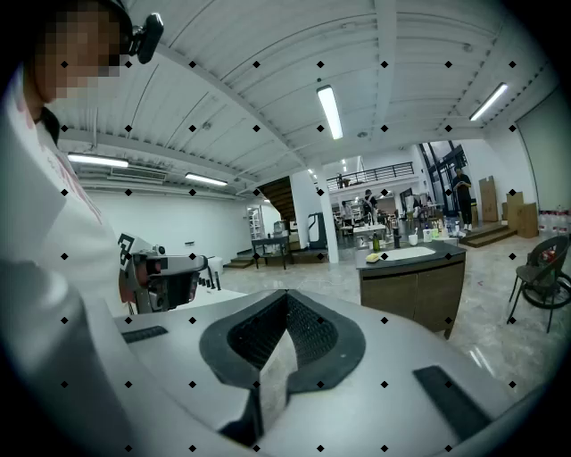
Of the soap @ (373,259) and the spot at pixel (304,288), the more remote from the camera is the spot at pixel (304,288).
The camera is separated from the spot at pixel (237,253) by 16.6 ft.
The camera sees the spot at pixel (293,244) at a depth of 12.8 ft.
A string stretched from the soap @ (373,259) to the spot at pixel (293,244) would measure 10.3 ft.
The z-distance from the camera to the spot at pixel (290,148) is 8.7 ft.
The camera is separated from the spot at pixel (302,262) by 12.0 ft.
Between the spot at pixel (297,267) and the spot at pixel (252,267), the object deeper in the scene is the spot at pixel (252,267).
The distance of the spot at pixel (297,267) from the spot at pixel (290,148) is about 9.3 ft.
